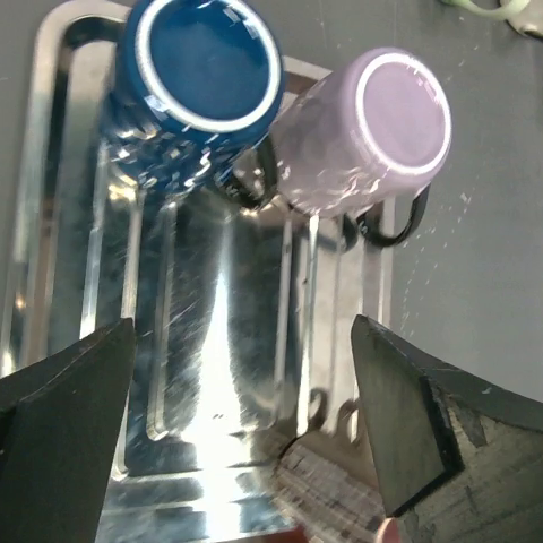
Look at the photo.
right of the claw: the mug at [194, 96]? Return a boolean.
False
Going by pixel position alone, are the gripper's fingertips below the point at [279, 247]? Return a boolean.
True
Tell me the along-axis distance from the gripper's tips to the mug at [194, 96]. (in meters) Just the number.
0.109
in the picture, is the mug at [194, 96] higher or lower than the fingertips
Higher
